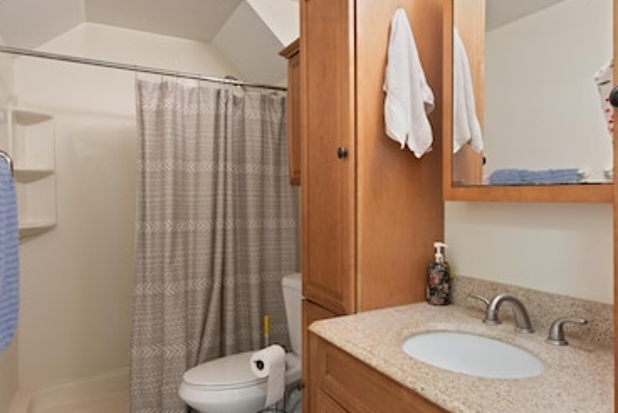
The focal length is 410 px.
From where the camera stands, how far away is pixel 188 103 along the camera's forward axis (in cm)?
221

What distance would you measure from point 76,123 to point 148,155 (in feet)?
2.64

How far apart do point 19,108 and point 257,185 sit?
137 centimetres

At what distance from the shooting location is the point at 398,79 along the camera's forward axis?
1342 mm

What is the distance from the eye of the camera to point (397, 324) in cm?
122

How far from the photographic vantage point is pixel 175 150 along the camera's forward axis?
7.17 feet

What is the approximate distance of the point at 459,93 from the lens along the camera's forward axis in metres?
1.29

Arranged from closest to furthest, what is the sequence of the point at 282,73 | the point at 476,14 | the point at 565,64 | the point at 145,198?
the point at 565,64 → the point at 476,14 → the point at 145,198 → the point at 282,73

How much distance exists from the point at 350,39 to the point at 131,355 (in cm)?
177

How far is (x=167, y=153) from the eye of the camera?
7.06 feet

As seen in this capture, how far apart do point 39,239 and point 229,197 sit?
1.21m

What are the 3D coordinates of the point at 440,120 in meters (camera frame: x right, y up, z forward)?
(0.47, 0.31, 1.42)

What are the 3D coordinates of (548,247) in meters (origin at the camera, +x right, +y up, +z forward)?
(0.69, -0.12, 1.14)

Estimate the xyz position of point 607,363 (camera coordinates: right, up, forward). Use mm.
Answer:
(679, -356, 890)

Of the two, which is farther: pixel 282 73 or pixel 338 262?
pixel 282 73

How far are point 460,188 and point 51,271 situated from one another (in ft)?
7.95

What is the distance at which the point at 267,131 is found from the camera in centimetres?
237

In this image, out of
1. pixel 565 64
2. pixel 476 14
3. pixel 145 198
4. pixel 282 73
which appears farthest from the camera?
pixel 282 73

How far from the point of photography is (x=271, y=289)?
2365mm

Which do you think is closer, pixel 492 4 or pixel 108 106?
pixel 492 4

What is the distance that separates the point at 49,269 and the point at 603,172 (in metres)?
2.80

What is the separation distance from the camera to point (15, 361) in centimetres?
246
